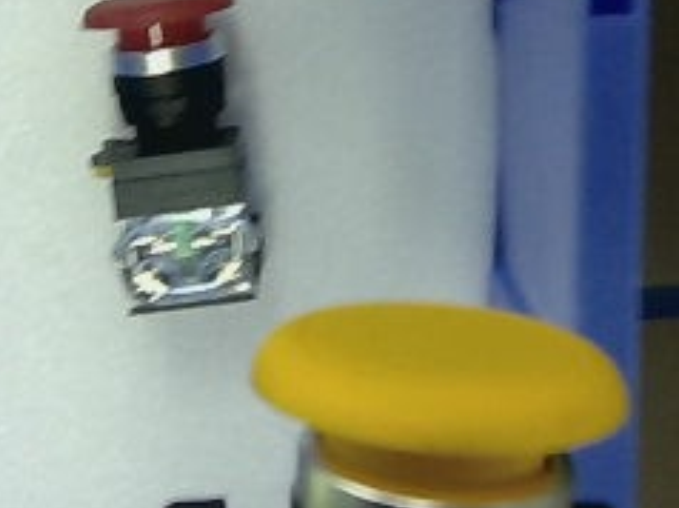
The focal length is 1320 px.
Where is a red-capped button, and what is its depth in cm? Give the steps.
Location: (155, 18)
Edge pixels: (90, 28), (223, 9)
Apparent size = √((223 - 90)² + (28 - 9)²) = 134 px
Real size ≈ 3.4 cm
Depth = focal length · real size / apparent size = 1320 · 3.4 / 134 = 33.5 cm
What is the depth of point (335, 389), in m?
0.15
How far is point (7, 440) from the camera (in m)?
0.37
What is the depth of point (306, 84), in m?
0.35
